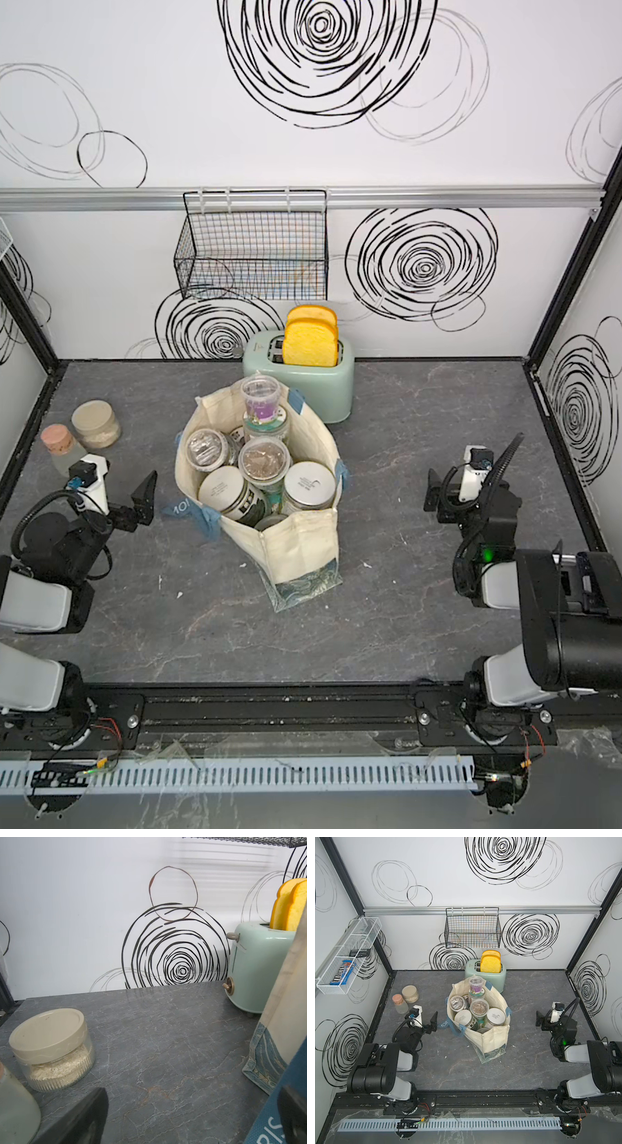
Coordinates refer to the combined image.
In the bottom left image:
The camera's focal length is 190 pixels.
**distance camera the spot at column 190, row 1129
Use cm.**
20.7 cm, roughly.

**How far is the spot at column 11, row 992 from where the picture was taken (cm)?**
The camera is 50.0 cm from the spot at column 11, row 992.

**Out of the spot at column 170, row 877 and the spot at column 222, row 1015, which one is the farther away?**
Probably the spot at column 170, row 877.

